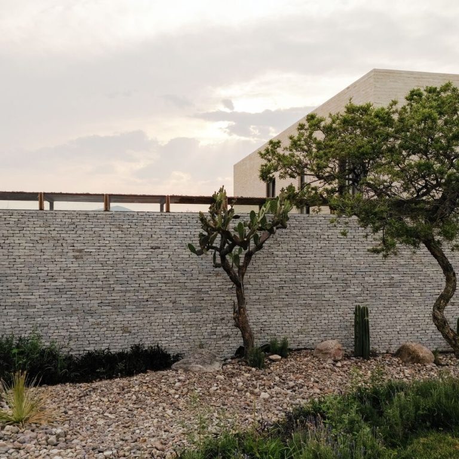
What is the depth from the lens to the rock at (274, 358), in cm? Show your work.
Opposite edges: (267, 357), (281, 357)
Physical span across the line of sight ≈ 32.3 cm
Span in the image = 281 - 267 = 14 px
Focal length ≈ 470 px
Distance from the camera = focal length * physical span / span in the image = 470 * 32.3 / 14 = 1084.4 cm
